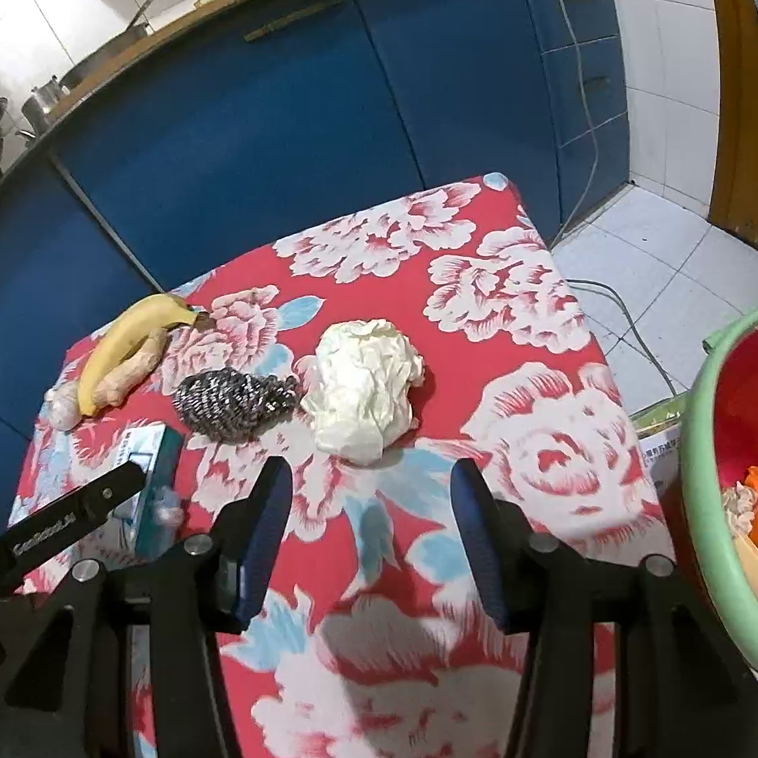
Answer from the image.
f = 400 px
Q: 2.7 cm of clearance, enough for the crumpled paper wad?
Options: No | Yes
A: No
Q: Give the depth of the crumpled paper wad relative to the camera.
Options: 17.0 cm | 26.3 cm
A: 17.0 cm
